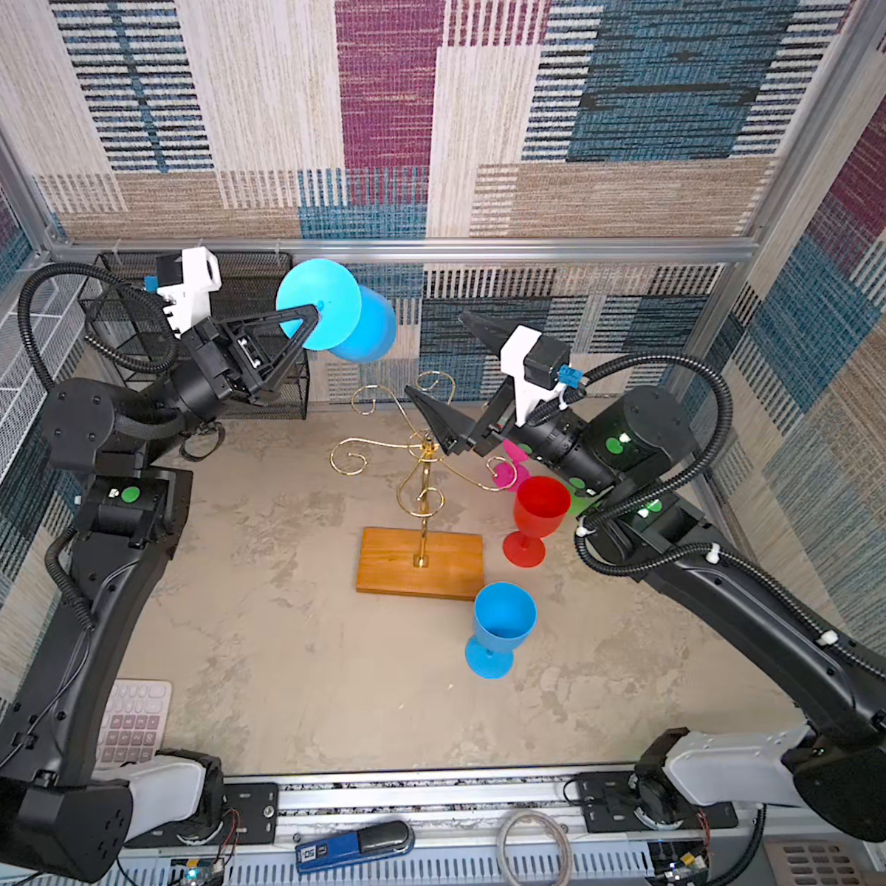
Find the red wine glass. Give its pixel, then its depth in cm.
(540, 512), 85.4 cm
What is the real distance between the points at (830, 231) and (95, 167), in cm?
109.7
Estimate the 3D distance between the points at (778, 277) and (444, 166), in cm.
58.1
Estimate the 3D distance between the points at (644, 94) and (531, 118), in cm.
15.7
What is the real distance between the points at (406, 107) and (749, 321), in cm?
70.4
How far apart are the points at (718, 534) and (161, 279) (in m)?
0.529
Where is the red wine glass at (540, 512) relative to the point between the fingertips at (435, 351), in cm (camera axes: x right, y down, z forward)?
18.9, 18.4, 30.9
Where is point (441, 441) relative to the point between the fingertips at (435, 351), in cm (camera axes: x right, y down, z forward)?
0.6, 8.7, -0.1
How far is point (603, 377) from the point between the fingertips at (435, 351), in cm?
16.5
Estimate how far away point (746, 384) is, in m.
1.009
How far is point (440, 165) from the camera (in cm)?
86.8
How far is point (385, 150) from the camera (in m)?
0.848
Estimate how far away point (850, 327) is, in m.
0.780
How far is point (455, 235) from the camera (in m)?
0.966
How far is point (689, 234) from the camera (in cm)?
96.6
